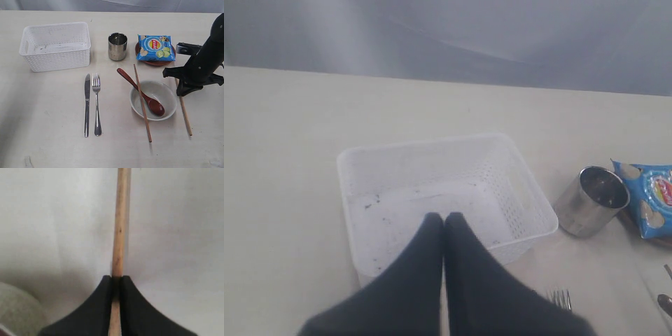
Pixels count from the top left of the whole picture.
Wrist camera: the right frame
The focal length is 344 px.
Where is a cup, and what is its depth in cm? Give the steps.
Position in the image: (591, 200)
Edges: (561, 228), (616, 175)
Span in the image = sqrt((616 - 561)**2 + (228 - 175)**2) = 76 px
True span ~ 10.1 cm
Depth = focal length * true span / span in the image = 344 * 10.1 / 76 = 45.7 cm
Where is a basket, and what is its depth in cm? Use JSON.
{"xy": [532, 210], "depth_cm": 42.4}
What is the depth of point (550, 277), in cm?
43.7
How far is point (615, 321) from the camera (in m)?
0.416
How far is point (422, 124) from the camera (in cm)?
58.0
